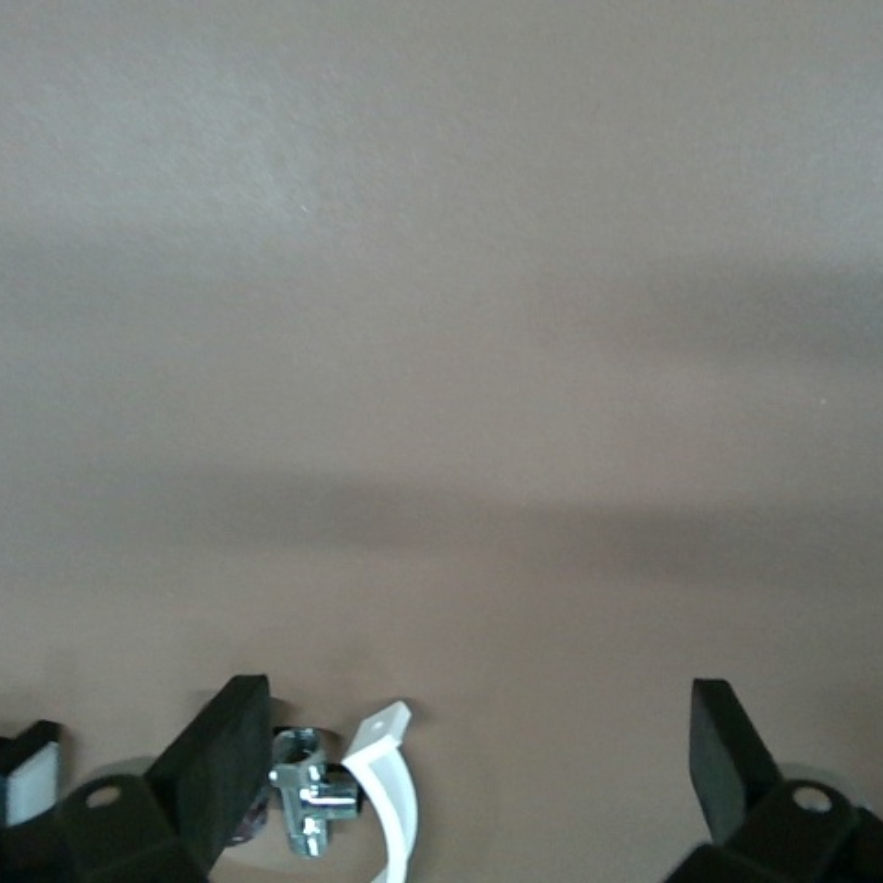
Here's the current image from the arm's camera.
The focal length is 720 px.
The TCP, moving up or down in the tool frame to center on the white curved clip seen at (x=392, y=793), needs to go 10.1 centimetres down.
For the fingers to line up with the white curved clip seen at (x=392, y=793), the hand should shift 4.8 centimetres left.
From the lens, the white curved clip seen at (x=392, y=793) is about 31.0 centimetres away.
